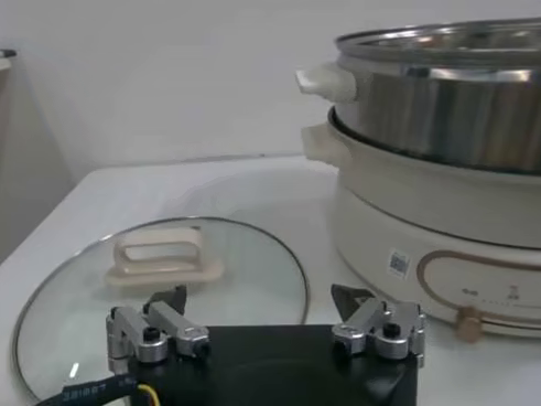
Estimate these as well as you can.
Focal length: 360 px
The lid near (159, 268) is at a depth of 0.360 m.
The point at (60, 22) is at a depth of 0.573 m.
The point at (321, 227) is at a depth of 0.478 m.
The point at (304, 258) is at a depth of 0.419 m.
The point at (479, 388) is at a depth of 0.273 m.
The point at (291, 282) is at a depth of 0.380 m.
